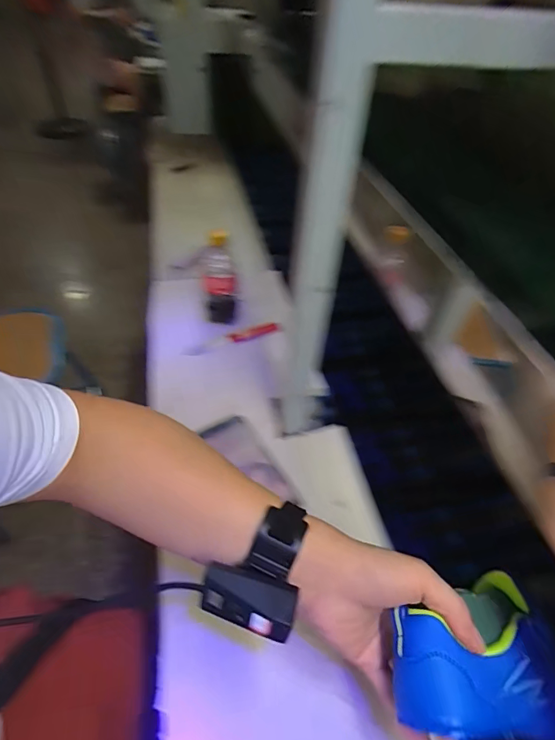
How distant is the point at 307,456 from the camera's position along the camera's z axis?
1.804 feet

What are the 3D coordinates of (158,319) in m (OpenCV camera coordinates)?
(-0.199, -0.085, 0.713)

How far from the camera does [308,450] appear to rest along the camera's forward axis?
0.56 m

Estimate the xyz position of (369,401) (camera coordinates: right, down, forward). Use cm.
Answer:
(15.9, 5.4, 74.6)

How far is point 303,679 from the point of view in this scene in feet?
1.30

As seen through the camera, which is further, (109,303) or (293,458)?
(109,303)

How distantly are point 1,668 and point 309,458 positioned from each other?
39.2cm

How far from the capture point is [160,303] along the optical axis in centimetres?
75.2

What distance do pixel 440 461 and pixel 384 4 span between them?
0.56 m

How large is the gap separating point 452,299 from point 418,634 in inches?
12.55

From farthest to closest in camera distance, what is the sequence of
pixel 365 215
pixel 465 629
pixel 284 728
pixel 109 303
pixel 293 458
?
pixel 109 303 → pixel 365 215 → pixel 293 458 → pixel 284 728 → pixel 465 629

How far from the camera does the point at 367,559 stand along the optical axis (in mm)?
334

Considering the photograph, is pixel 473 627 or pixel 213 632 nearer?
pixel 473 627

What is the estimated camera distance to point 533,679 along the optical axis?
0.31m

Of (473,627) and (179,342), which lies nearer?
(473,627)

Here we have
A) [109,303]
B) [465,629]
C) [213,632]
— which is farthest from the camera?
[109,303]

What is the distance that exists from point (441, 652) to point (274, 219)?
102.8 cm

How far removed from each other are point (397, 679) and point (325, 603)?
0.225 feet

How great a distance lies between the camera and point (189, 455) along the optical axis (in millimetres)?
358

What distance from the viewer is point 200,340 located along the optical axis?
2.301ft

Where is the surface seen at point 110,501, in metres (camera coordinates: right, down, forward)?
(-0.131, 0.103, 0.335)

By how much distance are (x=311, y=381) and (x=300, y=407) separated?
4.4 centimetres

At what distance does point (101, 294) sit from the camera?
1951 mm
